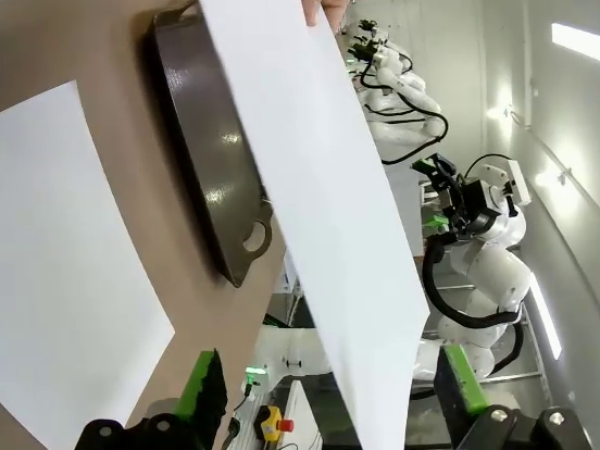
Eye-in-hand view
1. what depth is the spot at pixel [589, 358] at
Maybe 268.5 centimetres.
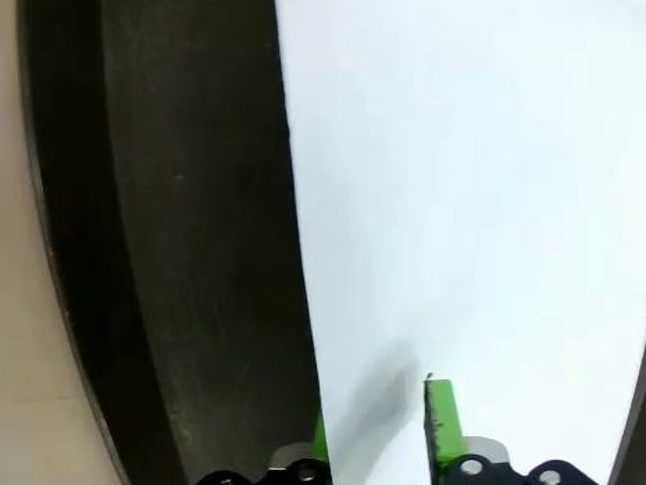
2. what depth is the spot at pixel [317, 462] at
Maybe 10.8 centimetres.
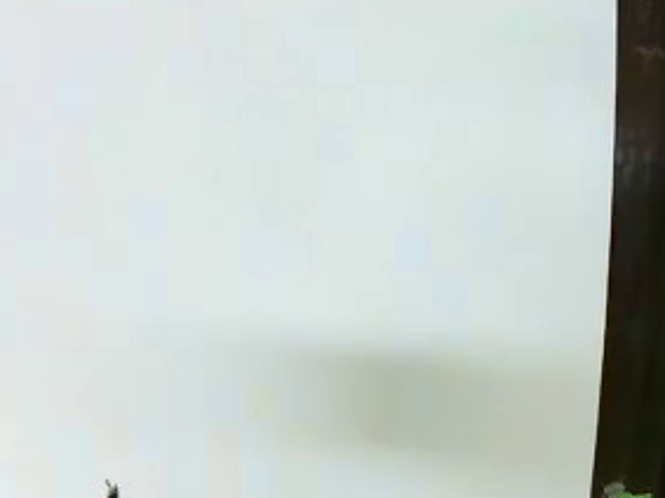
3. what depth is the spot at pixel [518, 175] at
Maybe 18.6 centimetres.
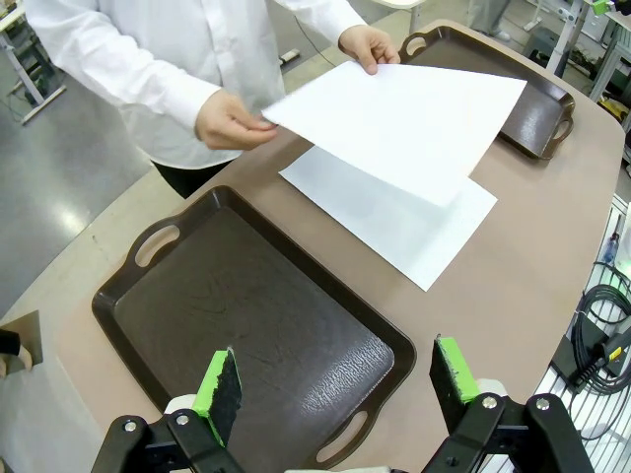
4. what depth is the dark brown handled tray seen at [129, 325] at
Maybe 46.4 centimetres.
